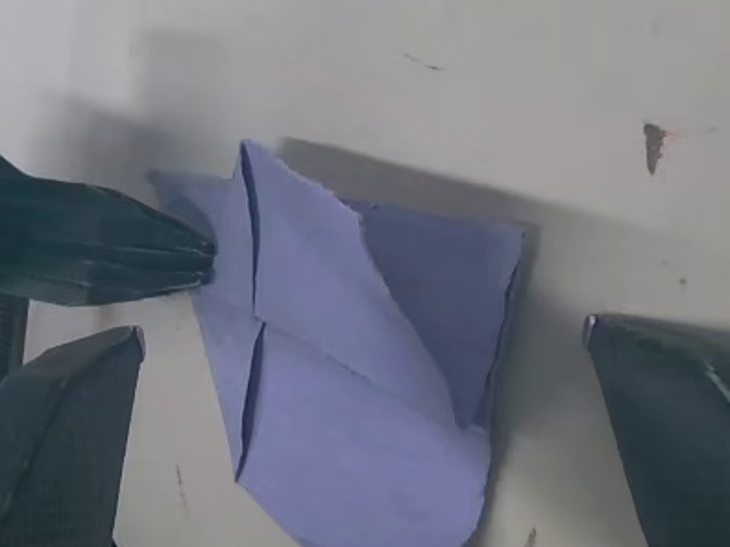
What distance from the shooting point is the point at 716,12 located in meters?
0.10

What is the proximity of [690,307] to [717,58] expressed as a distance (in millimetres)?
34

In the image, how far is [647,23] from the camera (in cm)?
10.7

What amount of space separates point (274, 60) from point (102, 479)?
12.2 centimetres

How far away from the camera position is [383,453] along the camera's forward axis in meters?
0.13

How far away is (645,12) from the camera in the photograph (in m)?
0.11

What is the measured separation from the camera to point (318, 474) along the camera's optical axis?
14.1cm

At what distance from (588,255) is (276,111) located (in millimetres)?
92

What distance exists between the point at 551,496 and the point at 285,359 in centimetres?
6.2

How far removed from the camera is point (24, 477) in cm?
6.0

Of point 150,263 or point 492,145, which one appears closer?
point 492,145

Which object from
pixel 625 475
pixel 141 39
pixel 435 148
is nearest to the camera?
pixel 625 475

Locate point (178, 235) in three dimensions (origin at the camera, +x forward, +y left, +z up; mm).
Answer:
(176, 46, 9)

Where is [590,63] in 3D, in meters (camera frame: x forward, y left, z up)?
(0.114, -0.035, 0.032)

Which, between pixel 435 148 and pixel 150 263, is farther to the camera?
pixel 150 263

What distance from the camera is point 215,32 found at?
198mm

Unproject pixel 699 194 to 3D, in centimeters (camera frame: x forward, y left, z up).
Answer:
(10.1, -4.5, 1.1)

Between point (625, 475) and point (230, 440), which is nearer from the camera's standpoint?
point (625, 475)

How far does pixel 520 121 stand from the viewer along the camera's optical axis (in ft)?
0.40

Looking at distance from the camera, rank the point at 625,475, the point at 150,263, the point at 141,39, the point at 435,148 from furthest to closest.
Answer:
the point at 141,39
the point at 150,263
the point at 435,148
the point at 625,475

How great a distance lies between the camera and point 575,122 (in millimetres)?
115

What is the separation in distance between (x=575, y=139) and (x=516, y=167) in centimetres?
1.1

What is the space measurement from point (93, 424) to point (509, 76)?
3.43 inches
